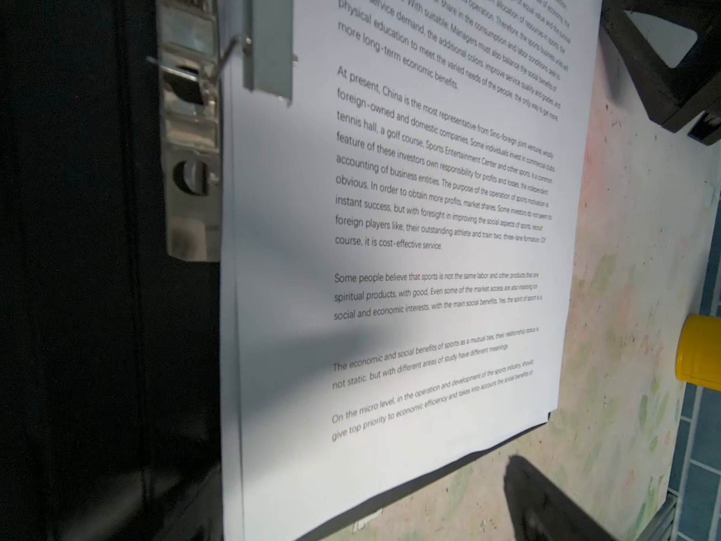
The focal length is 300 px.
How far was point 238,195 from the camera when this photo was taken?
0.294 ft

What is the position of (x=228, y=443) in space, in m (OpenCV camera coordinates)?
(-0.040, 0.049, 0.089)

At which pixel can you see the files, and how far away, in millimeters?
[410, 235], 126 millimeters

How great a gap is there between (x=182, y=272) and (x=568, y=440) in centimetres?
30.1

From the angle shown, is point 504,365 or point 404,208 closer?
point 404,208

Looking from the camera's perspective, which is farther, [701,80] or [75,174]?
[701,80]

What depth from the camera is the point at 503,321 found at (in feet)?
0.551

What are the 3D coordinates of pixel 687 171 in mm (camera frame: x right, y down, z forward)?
(363, -101, 339)

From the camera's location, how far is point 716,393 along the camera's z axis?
46.5 centimetres

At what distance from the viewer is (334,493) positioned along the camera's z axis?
0.371 ft

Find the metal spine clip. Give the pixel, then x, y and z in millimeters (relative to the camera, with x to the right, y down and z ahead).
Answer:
(191, 140), at (-45, -32, 83)

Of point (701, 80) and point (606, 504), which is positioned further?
point (606, 504)

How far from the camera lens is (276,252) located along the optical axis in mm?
96

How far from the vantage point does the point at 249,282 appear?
9.2cm

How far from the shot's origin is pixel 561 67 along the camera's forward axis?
0.178m

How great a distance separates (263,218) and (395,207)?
52 millimetres

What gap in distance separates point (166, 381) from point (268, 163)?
0.212 feet

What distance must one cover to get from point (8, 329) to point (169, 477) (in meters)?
0.052

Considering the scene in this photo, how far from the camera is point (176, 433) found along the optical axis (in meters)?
0.084
